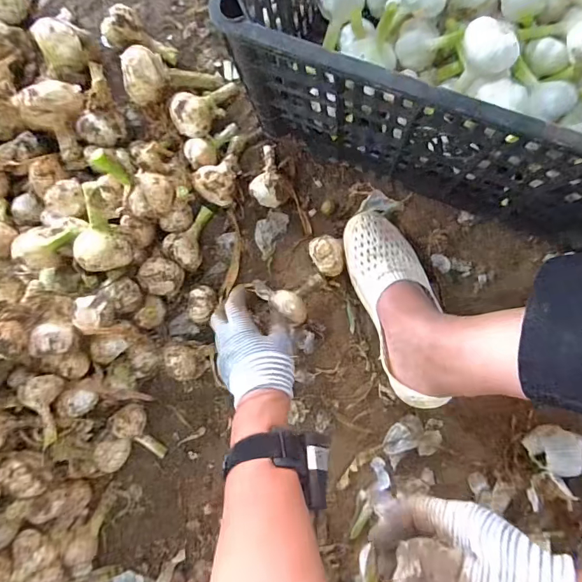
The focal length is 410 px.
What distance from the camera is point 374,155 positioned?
0.482 meters

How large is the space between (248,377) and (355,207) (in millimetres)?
267

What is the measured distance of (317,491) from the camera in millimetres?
376

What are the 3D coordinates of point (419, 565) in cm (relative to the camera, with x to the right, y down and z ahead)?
(8.4, 17.9, 27.3)

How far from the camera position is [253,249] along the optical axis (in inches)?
21.90

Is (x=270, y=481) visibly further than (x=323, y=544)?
No

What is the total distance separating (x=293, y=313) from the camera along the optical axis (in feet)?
1.593

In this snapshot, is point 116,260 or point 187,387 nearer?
point 116,260

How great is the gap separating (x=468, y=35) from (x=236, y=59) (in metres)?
0.212

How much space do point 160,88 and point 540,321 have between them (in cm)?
50.8

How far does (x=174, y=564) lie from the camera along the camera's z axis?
533mm

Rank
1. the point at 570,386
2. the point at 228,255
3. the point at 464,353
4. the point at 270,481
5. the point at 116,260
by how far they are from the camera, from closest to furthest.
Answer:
the point at 570,386 → the point at 270,481 → the point at 464,353 → the point at 116,260 → the point at 228,255

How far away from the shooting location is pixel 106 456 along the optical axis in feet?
1.718

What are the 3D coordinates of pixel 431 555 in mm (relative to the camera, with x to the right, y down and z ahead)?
(92, 172, 271)

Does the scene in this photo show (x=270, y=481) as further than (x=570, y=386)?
Yes

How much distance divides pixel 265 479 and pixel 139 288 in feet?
0.935

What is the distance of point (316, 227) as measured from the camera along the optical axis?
0.540m

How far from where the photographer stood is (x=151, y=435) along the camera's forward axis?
545mm

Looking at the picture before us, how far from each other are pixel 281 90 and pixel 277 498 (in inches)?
14.53

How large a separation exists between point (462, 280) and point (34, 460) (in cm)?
54.4

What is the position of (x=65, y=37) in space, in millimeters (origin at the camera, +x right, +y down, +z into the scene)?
(-283, -319, 510)

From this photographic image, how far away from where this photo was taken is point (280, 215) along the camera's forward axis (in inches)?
21.40

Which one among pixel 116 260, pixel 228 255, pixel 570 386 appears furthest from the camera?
pixel 228 255
